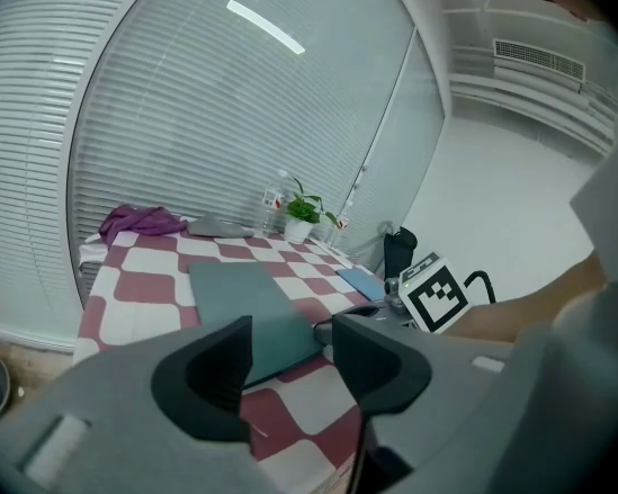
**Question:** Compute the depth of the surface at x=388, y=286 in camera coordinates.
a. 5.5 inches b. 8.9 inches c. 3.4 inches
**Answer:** b. 8.9 inches

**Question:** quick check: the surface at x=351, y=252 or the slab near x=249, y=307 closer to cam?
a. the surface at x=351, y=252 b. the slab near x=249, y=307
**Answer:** b. the slab near x=249, y=307

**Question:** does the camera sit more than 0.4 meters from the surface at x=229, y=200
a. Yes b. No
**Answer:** a. Yes

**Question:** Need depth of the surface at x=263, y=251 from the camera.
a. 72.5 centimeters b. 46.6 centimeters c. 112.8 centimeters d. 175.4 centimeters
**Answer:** b. 46.6 centimeters

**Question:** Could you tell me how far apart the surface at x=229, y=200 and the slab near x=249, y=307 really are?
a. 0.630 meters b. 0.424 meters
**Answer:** b. 0.424 meters

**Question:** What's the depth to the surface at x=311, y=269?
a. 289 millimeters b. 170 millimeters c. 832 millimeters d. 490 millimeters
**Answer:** d. 490 millimeters

